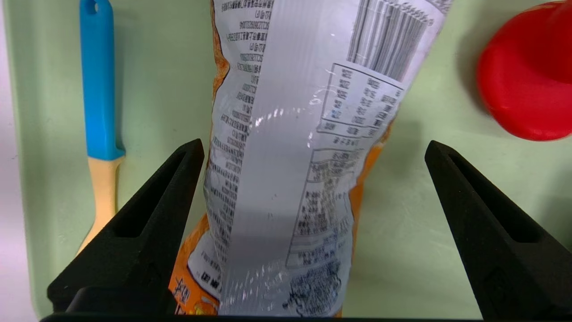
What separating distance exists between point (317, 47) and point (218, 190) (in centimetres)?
5.4

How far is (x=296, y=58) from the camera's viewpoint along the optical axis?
0.079 m

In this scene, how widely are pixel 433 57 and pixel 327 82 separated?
0.077 meters

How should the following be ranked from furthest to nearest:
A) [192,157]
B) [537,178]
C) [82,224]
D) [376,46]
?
[82,224], [537,178], [192,157], [376,46]

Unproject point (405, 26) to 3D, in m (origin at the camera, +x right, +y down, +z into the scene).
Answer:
(0.033, -0.039, 0.082)

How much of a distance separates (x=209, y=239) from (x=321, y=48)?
0.267 feet

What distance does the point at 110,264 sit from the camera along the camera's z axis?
2.53 inches

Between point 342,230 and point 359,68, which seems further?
point 342,230

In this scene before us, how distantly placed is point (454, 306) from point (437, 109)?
0.348ft

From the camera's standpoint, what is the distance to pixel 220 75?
0.308 ft

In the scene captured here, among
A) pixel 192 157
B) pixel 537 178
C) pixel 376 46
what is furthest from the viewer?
pixel 537 178

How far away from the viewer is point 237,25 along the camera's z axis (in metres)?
0.084

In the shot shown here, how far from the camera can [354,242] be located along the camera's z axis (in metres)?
0.120

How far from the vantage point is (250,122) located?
85 mm

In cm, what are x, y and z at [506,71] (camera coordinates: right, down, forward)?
(8.3, -3.5, 11.0)

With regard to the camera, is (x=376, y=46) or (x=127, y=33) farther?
(x=127, y=33)

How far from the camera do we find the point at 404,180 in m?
0.143

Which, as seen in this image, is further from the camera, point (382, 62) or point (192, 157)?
point (192, 157)

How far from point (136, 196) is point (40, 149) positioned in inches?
5.17

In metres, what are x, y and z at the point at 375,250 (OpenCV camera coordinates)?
(0.046, 0.047, 0.154)

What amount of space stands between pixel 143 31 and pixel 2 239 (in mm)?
171

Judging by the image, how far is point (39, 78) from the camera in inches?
6.22

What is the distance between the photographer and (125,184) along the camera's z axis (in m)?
0.165
